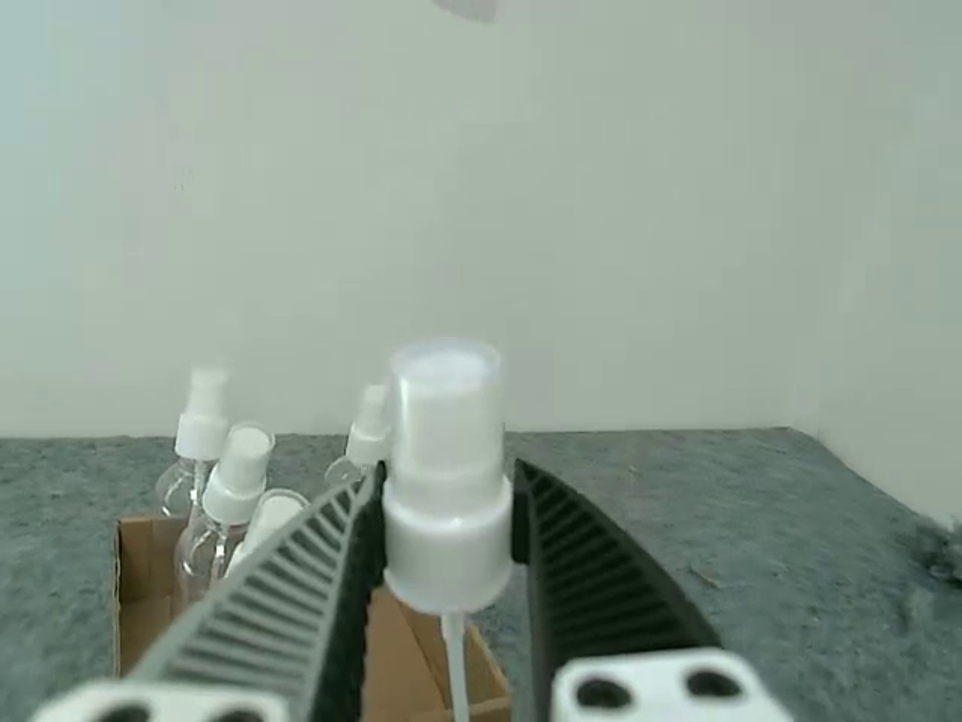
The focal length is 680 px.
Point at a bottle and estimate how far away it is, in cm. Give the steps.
Pixel: (202, 427)
Edges: (173, 516), (220, 367)
Size in pixels = sqrt((220 - 173)**2 + (516 - 367)**2) = 156 px
Actual size ~ 7.2 cm
Depth = focal length * actual size / size in pixels = 680 * 7.2 / 156 = 31.4 cm
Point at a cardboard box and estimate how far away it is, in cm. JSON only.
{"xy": [406, 683], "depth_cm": 36.0}
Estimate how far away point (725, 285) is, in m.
0.698
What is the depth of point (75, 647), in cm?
33.5
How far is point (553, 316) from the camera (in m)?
0.629
